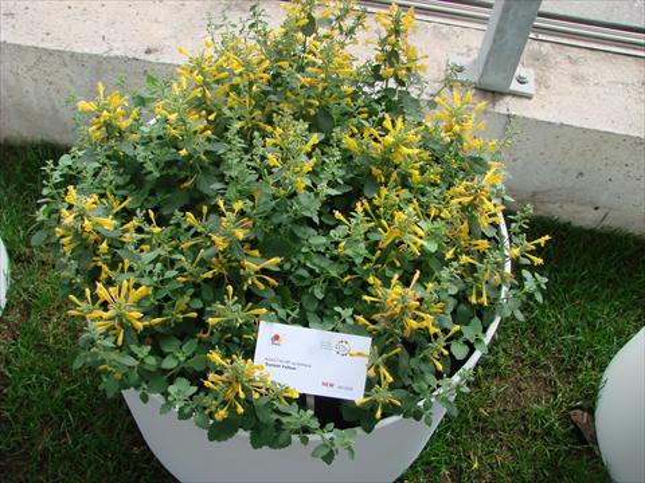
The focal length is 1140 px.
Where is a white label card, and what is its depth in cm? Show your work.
Position in the image: (313, 360)
Edges: (255, 344), (366, 373)
Size in the image = √((366 - 255)² + (373 - 344)²) = 115 px
Real size ≈ 13.4 cm
Distance from the camera = focal length · real size / size in the image = 1140 · 13.4 / 115 = 132.8 cm
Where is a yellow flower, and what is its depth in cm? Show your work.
Position in the image: (118, 309)
Edges: (98, 330), (141, 286)
Size in the image = √((141 - 98)² + (330 - 286)²) = 62 px
Real size ≈ 7.1 cm
Distance from the camera = focal length · real size / size in the image = 1140 · 7.1 / 62 = 130.5 cm
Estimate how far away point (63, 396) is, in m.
1.784
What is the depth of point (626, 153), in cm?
192.5
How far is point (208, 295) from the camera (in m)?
1.363
